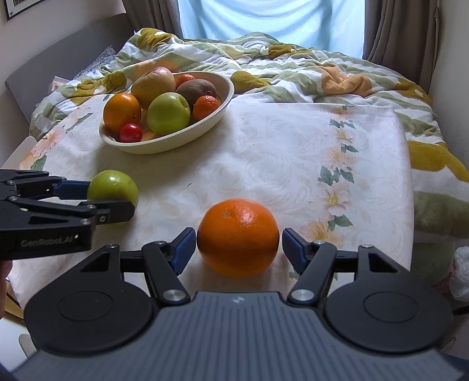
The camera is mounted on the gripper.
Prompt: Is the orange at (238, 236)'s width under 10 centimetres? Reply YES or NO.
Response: YES

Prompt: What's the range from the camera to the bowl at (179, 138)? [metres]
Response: 0.225 metres

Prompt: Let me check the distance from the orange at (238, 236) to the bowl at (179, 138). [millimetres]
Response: 147 millimetres

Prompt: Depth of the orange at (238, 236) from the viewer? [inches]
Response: 4.5 inches

